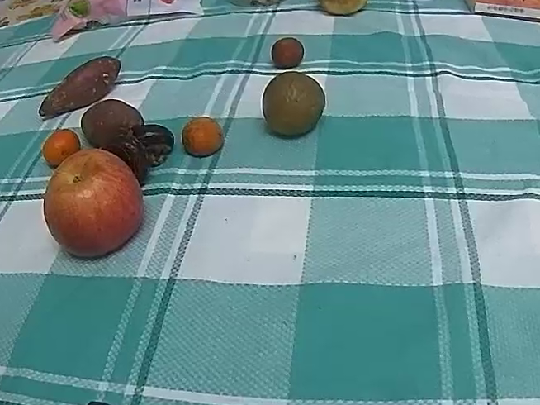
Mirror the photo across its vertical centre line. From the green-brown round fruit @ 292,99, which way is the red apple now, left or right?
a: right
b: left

a

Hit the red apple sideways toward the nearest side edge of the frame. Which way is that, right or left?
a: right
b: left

b

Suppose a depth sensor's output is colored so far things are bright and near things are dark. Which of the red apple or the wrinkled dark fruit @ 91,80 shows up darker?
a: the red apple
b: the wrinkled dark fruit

a

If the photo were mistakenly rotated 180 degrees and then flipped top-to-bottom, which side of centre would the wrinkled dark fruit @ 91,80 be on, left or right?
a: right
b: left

a

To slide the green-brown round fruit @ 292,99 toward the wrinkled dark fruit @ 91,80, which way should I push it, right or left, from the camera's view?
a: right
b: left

b

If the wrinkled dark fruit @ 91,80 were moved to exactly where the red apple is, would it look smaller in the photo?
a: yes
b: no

b

